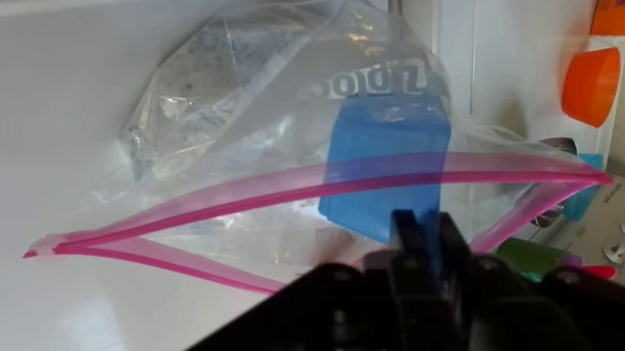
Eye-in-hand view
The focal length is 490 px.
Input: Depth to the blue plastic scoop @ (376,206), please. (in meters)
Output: 0.182 meters
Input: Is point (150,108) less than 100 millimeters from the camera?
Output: no
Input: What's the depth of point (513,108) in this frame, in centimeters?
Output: 61.9 centimeters
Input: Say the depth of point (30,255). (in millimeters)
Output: 255 millimeters
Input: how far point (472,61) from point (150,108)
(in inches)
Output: 14.6 inches
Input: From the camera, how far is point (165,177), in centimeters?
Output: 29.2 centimeters
